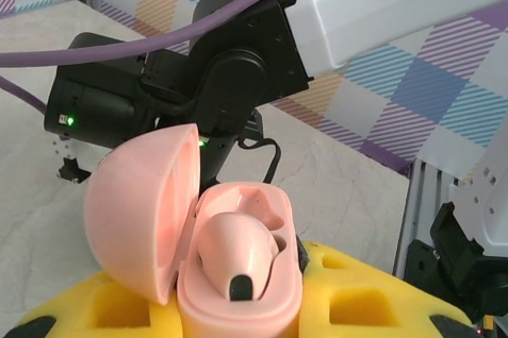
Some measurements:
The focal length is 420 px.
Starting at the middle of the photo, does the path to the pink charging case near (x=145, y=220) head towards or away from the right border?
A: away from B: towards
A: away from
If the pink charging case near (x=145, y=220) were shoved to the left across the picture, would it head toward the edge or the middle?
A: the middle B: the edge
B: the edge
